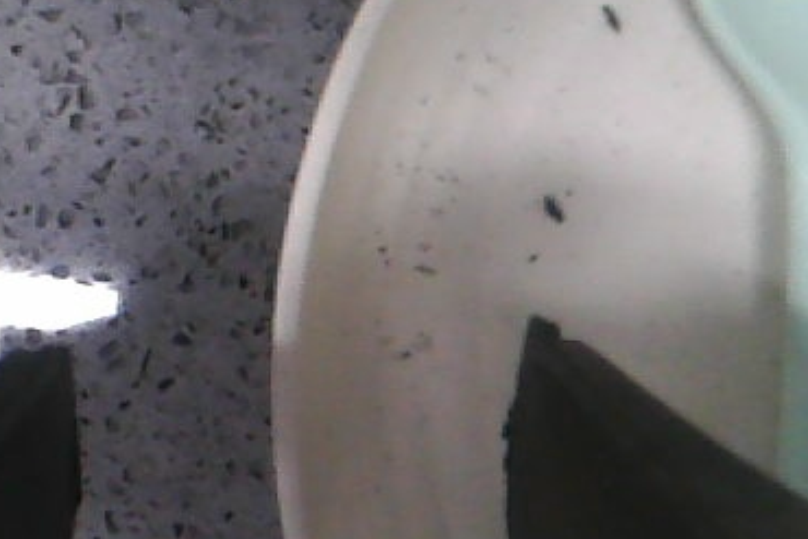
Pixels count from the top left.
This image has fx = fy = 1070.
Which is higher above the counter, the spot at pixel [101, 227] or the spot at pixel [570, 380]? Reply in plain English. The one that's higher is the spot at pixel [570, 380].
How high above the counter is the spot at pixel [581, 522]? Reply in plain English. Relative to the counter, the height of the spot at pixel [581, 522] is 5.3 centimeters.
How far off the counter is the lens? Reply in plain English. The lens's height over the counter is 15.2 centimeters.
